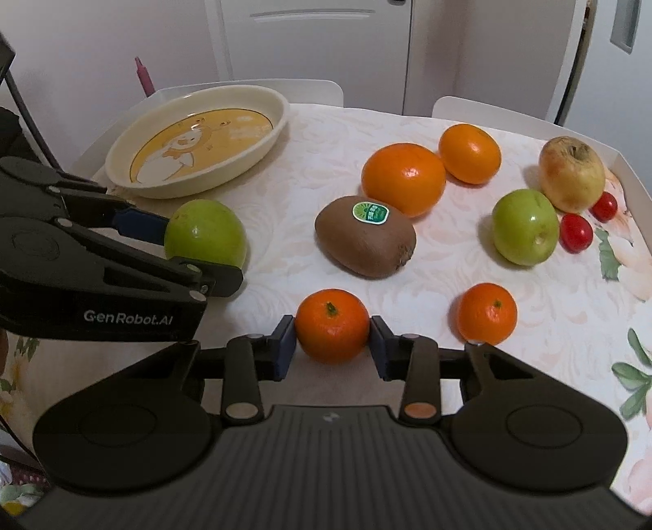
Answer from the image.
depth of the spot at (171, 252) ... 15.9 centimeters
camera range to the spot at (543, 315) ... 16.6 centimeters
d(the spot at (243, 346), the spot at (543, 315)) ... 18.9 centimeters
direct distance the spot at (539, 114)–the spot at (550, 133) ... 11.0 centimeters
